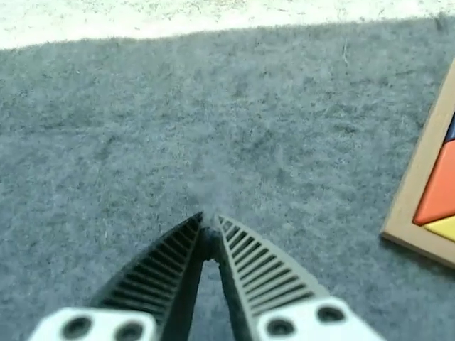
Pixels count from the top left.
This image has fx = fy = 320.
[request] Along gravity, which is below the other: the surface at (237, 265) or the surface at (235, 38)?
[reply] surface at (235, 38)
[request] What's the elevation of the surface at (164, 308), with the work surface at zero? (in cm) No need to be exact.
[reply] 7
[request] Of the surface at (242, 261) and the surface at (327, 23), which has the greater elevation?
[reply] surface at (242, 261)
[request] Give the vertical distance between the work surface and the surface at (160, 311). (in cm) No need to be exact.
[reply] 8
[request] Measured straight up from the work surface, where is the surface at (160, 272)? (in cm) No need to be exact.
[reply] 7
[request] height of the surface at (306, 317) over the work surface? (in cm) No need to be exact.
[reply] 8
